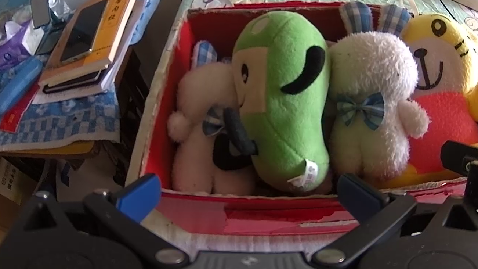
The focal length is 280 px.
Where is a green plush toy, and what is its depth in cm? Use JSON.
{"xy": [280, 58], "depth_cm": 17.6}
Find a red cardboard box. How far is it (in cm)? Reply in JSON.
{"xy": [201, 214], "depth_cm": 18.9}
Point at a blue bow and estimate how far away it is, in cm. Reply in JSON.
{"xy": [372, 106], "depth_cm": 19.1}
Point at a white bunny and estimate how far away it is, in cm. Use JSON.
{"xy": [374, 75], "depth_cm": 18.1}
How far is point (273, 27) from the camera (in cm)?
18.4
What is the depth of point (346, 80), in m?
0.194
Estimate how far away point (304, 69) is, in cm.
15.7
